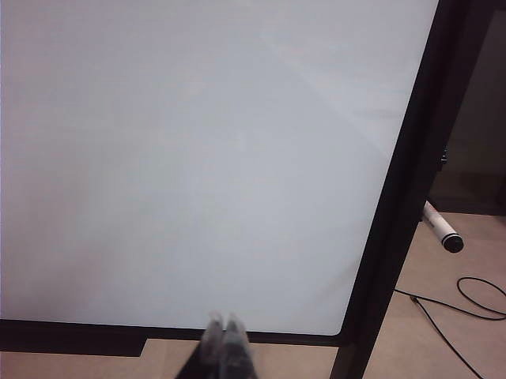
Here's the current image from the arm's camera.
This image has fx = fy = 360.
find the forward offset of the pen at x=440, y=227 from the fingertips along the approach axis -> 7.3 inches
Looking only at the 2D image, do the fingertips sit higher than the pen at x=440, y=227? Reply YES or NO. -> NO
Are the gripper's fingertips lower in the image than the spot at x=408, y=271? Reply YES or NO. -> YES
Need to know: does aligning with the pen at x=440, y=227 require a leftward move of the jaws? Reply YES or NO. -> NO
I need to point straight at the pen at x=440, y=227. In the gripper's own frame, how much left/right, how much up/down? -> right: 6.3 inches, then down: 4.2 inches
